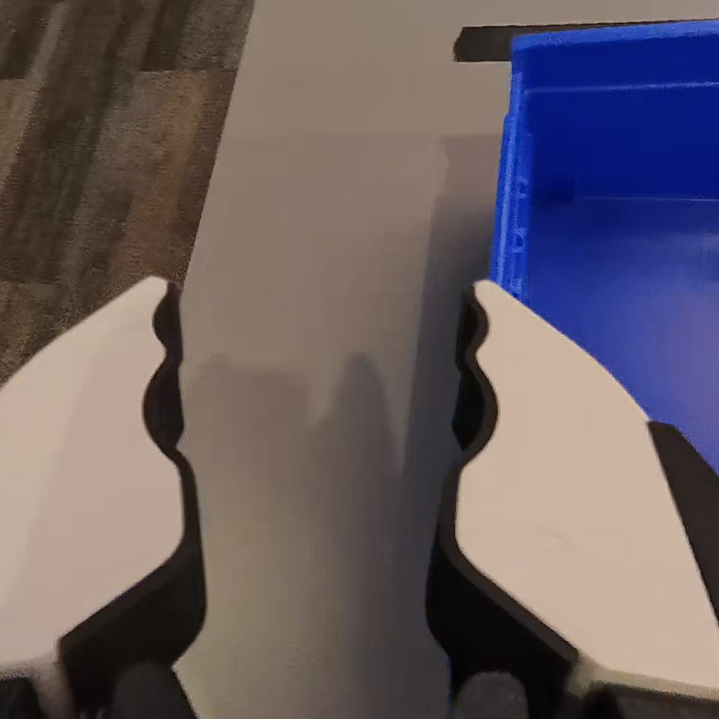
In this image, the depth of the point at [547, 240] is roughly 33.1 centimetres.
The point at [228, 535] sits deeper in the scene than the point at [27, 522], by 24.8 centimetres.
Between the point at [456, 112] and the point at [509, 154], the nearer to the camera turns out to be the point at [509, 154].
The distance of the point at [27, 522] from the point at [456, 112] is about 34.2 centimetres.
